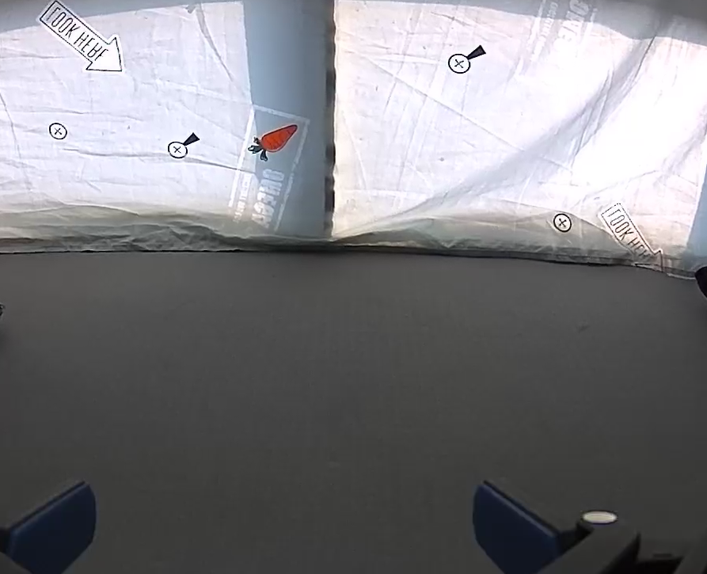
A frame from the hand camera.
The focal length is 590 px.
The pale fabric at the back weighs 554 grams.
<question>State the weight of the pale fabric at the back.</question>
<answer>The pale fabric at the back weighs 554 grams.</answer>
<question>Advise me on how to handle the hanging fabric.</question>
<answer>Pinch it gently by its lower edge and avoid pulling hard, so it doesn't tear or come down.</answer>
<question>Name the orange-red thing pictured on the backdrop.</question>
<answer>A printed carrot</answer>
<question>Okay, how far behind the surface at x=244, y=488 does the surface at x=518, y=127 sit?</question>
<answer>32.8 cm</answer>
<question>Judging from the image, how far is the surface at x=541, y=222 from the printed sheet @ x=513, y=128?</question>
<answer>16.2 cm</answer>
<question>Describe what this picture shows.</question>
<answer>A robot gripper's two dark blue fingers are over a bare grey surface, with pale printed fabric hanging behind it.</answer>
